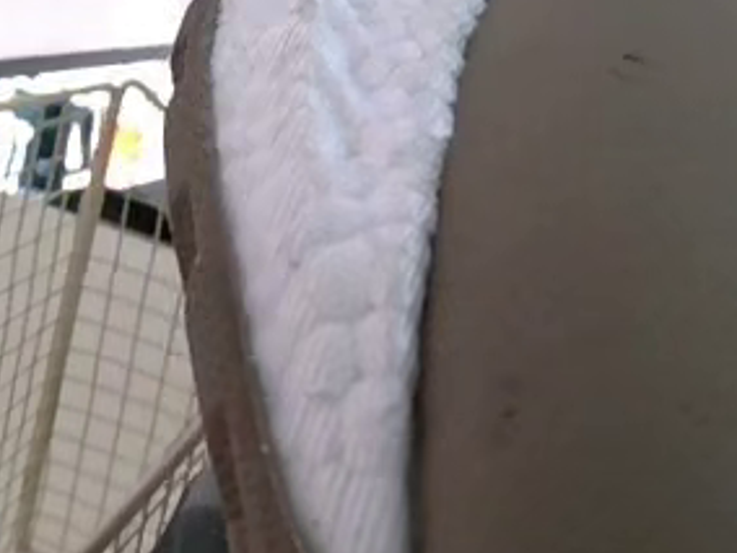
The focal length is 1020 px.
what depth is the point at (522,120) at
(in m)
0.069 meters
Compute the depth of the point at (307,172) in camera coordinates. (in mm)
63 millimeters
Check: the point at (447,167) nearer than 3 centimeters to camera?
no
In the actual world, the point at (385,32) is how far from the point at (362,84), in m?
0.006 meters
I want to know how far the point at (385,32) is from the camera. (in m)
0.072 meters
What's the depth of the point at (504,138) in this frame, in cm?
6.8 centimeters
